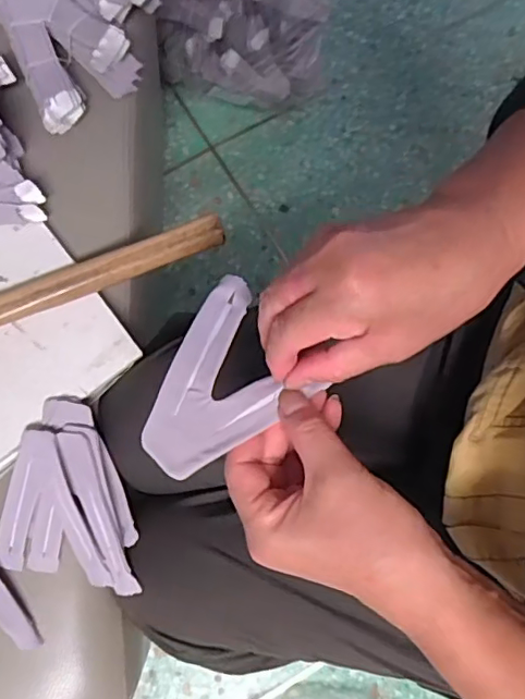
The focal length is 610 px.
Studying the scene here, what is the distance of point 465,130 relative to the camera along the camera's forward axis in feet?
3.511

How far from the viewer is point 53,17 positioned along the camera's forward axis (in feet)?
1.684

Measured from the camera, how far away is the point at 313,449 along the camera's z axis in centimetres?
29.2

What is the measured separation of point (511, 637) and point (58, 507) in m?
0.314

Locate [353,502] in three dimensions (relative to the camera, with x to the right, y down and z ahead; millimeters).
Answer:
(40, 69, 275)

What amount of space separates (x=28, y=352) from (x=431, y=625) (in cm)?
36.0

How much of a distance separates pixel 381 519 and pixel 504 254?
13.0 cm

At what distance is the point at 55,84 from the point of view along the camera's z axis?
50.9cm

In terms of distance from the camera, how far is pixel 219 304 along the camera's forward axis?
0.350 metres

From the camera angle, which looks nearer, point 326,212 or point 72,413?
point 72,413

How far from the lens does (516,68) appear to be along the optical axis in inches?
43.67

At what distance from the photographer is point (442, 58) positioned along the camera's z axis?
1.100m

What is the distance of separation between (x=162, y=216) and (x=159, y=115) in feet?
0.561

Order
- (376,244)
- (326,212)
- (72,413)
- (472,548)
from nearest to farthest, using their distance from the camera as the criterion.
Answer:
1. (376,244)
2. (472,548)
3. (72,413)
4. (326,212)

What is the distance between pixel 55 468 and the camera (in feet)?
1.460

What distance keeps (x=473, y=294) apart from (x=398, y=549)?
11.7 centimetres

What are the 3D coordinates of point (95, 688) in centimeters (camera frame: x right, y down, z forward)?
(-13.3, 27.0, 45.7)

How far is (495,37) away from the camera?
1118mm

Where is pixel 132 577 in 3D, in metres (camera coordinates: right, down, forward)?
(-0.097, 0.169, 0.431)

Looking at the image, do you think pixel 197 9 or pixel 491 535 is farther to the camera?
pixel 197 9

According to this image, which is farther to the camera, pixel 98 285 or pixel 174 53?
pixel 174 53

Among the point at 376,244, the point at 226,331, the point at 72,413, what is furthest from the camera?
the point at 72,413

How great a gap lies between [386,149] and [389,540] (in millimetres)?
882
